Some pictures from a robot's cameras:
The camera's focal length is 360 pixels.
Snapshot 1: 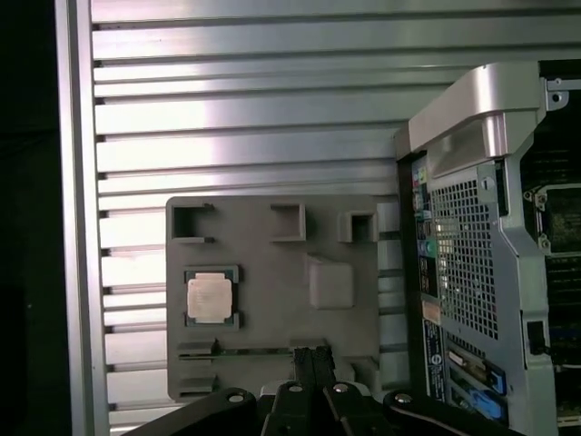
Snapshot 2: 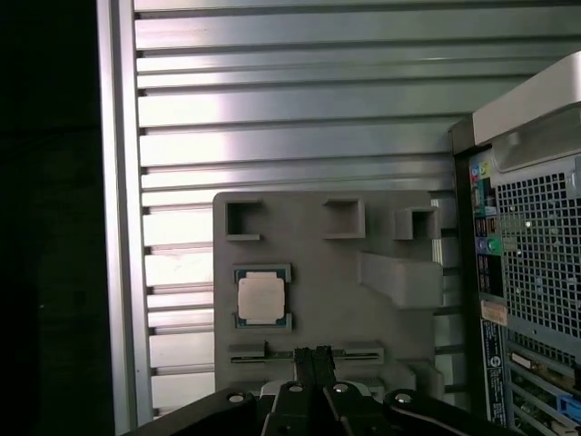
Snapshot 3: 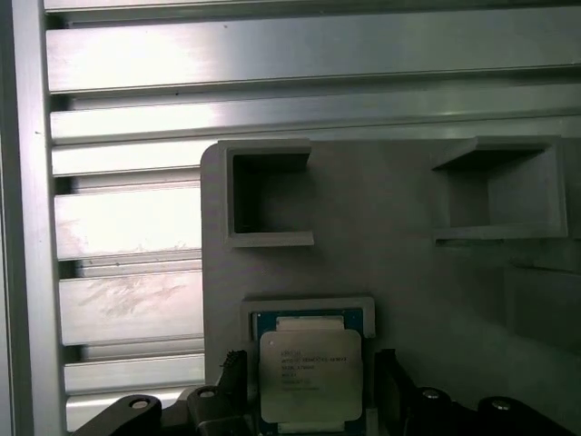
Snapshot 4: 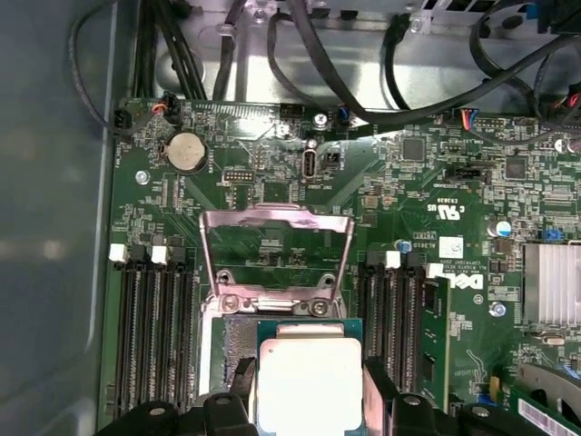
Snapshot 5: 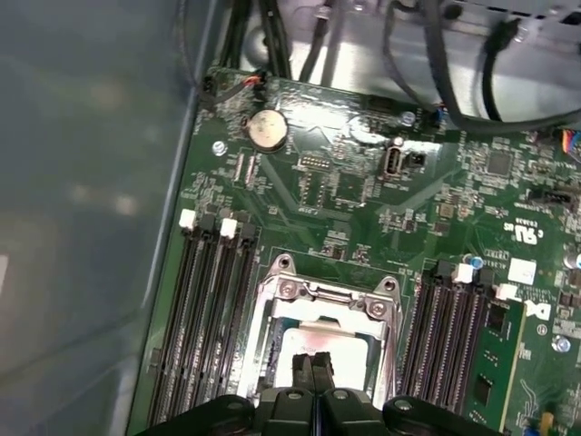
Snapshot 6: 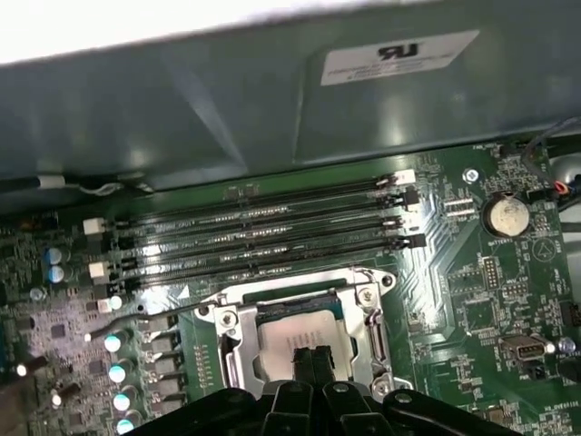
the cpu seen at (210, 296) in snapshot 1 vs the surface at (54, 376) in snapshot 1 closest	The cpu seen at (210, 296) in snapshot 1
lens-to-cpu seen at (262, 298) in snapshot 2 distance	33.7 centimetres
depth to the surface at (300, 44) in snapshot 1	38.6 centimetres
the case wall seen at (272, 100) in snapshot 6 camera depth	9.1 centimetres
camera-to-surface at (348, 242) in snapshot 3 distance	16.7 centimetres
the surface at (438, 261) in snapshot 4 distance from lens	19.5 centimetres
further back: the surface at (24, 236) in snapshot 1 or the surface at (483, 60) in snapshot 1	The surface at (24, 236) in snapshot 1
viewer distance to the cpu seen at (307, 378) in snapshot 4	14.6 centimetres
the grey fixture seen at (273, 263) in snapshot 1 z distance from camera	37.1 centimetres
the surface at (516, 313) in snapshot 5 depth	15.7 centimetres
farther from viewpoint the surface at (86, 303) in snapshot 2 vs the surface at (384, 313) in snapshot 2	The surface at (86, 303) in snapshot 2
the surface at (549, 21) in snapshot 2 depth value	37.9 centimetres
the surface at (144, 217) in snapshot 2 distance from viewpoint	35.8 centimetres
